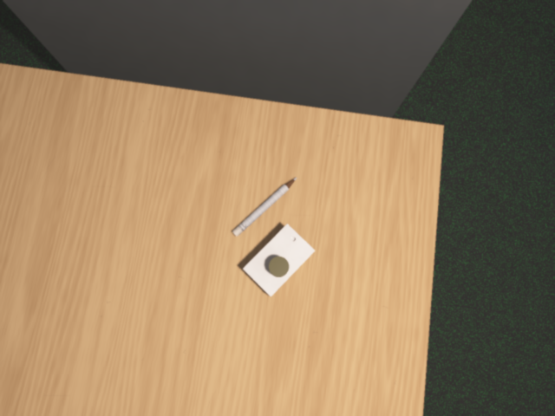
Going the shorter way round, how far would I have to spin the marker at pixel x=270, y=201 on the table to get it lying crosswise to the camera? Around 43 degrees.
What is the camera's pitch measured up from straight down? Around 11 degrees.
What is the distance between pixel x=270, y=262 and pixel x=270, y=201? Around 12.4 centimetres.
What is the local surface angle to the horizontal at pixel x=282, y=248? Around 0 degrees.
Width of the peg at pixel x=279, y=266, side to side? Around 3.2 centimetres.
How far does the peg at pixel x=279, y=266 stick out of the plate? Around 2.7 centimetres.
